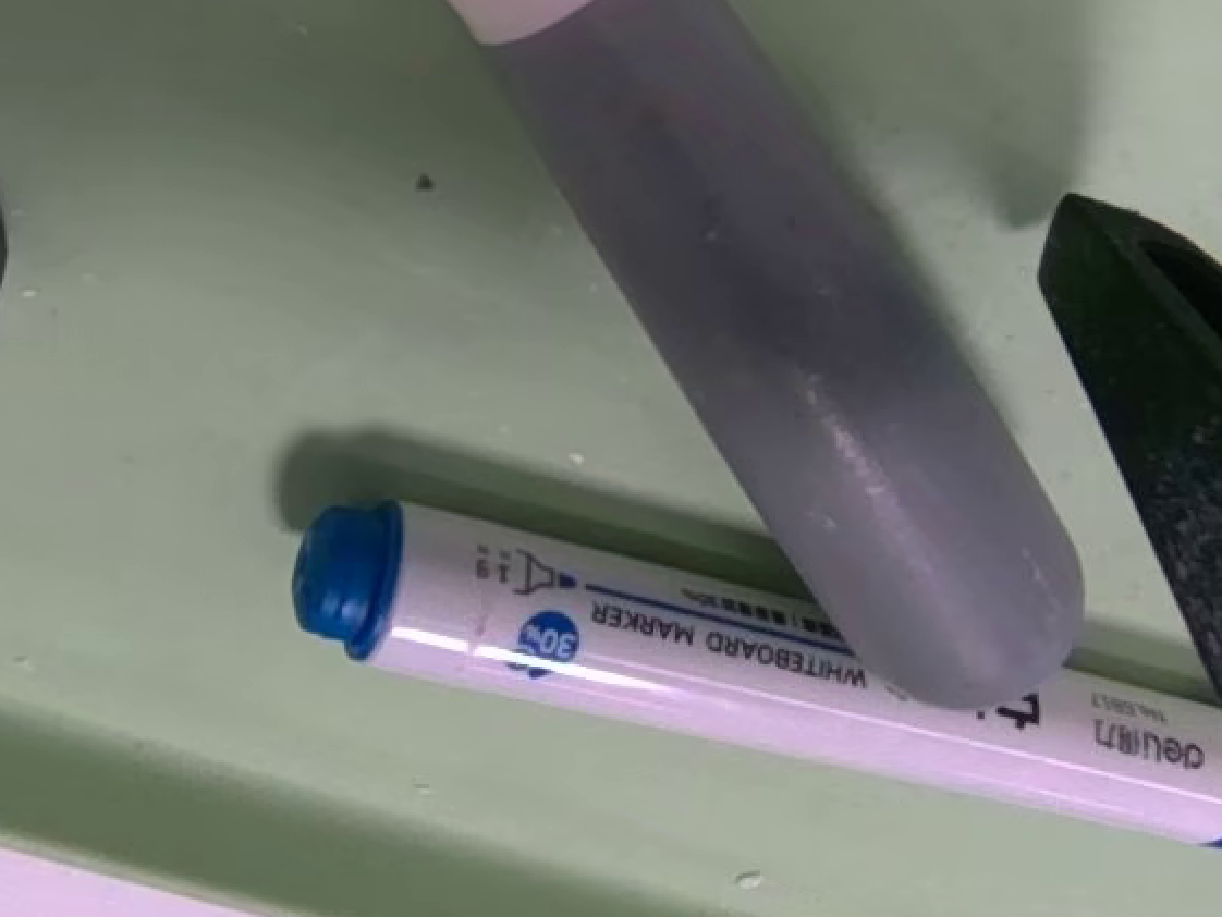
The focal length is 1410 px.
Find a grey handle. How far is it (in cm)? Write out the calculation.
Position in the image: (746, 247)
Edge pixels: (693, 404), (912, 270)
Apparent span = sqrt((912 - 693)^2 + (404 - 270)^2) = 257 px
Physical span: about 2.2 cm
Depth = focal length * physical span / apparent span = 1410 * 2.2 / 257 = 12.1 cm
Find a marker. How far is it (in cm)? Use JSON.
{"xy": [473, 606], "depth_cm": 13.4}
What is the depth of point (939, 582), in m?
0.128
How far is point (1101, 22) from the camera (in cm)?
12.4
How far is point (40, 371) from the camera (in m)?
0.137
